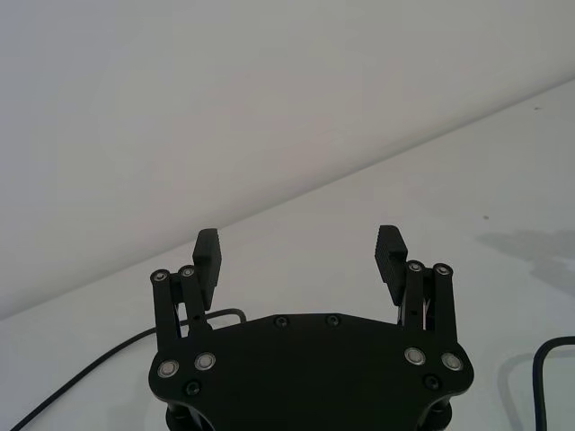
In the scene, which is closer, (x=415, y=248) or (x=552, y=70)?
(x=415, y=248)

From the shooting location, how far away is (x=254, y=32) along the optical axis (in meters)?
0.401

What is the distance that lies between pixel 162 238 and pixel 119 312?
3.97 inches

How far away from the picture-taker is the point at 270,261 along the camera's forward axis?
1.443ft

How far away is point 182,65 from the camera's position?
378mm

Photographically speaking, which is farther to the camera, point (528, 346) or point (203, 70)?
point (203, 70)

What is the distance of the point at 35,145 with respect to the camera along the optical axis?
1.122ft

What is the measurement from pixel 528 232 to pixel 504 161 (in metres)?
0.150

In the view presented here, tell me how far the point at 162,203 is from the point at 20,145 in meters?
0.148

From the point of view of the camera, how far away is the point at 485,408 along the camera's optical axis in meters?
0.248

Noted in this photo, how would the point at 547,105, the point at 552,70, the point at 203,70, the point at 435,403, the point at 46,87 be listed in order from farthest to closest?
the point at 552,70, the point at 547,105, the point at 203,70, the point at 46,87, the point at 435,403

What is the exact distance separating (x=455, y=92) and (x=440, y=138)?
86mm

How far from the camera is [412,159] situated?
0.540 metres

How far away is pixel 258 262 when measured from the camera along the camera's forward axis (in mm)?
443

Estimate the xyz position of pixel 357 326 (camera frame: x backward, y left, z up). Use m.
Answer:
(-0.111, -0.022, -0.034)

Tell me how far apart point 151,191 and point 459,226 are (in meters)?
0.358

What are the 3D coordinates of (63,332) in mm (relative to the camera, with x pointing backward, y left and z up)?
(-404, 258, -134)

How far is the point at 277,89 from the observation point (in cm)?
43.6

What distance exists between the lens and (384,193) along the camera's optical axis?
1.587 feet

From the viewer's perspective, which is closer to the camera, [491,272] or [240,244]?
[491,272]

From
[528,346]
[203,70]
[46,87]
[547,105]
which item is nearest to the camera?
[528,346]

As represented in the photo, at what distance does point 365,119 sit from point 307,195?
0.138 meters

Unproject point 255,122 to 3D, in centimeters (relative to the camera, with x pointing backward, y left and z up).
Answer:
(-43.9, 3.8, 11.7)
